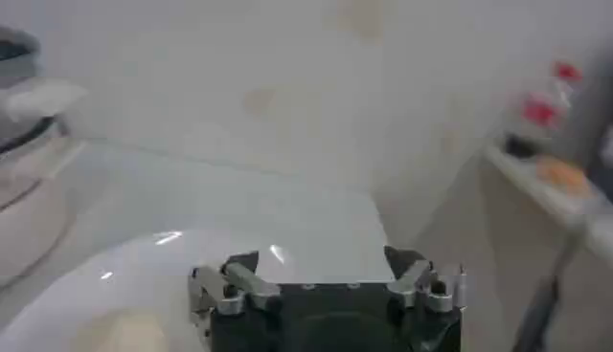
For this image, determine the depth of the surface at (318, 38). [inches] ~21.1 in.
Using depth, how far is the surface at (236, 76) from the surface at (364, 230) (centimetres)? ~36.7 cm.
